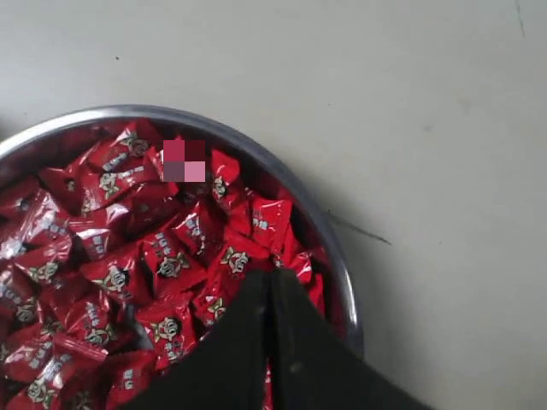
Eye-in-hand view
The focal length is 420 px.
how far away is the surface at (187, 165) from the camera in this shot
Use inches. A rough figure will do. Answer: 9 inches
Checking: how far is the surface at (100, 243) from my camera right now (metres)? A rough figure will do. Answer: 0.22 metres
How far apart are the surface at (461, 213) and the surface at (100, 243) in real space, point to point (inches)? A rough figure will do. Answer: 8 inches
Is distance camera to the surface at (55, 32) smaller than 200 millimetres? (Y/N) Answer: N
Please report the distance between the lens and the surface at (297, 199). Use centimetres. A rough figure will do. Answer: 21 centimetres
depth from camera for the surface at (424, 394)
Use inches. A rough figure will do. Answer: 9 inches
